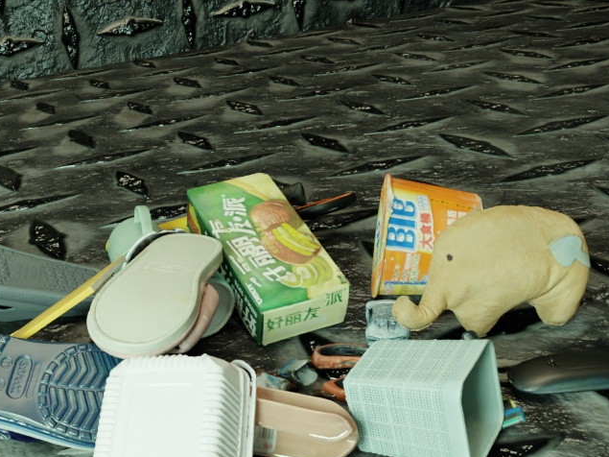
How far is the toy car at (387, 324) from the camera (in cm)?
99.0
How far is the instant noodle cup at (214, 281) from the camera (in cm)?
105.7
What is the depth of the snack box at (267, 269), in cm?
107.4
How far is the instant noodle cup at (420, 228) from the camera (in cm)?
105.6
